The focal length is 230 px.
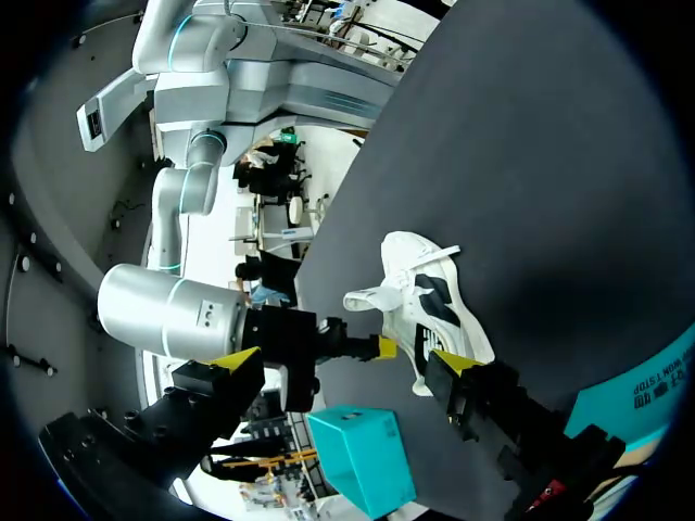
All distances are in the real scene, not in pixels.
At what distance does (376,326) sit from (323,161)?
9.401 feet

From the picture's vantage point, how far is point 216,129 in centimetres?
56.0

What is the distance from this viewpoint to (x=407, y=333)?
31.2cm

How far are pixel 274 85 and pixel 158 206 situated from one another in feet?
1.510

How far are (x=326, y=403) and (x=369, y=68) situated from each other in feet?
4.572

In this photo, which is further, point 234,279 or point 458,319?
point 234,279

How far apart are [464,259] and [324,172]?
9.397 ft

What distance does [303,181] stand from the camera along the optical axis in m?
3.571

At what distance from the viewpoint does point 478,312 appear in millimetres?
295

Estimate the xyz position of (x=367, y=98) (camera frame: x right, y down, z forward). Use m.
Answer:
(0.079, -0.608, 0.668)

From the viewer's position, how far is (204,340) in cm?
18.1

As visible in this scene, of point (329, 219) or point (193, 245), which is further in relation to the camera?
point (193, 245)

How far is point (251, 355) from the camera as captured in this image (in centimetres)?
9.4

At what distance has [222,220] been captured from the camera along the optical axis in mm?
3530

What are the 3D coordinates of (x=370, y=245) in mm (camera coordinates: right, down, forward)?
(61, -49, 556)

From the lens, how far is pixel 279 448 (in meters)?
1.840

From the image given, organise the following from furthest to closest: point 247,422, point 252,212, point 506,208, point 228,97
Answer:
1. point 252,212
2. point 247,422
3. point 228,97
4. point 506,208

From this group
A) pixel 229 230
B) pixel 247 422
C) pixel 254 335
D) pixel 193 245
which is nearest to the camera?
pixel 254 335

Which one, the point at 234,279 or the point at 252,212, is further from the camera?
the point at 252,212

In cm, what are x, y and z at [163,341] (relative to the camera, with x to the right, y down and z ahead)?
(-18.9, 7.8, 17.3)

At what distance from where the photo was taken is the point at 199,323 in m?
0.182

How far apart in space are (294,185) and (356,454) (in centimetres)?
358.5

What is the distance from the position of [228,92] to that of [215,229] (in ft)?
11.605
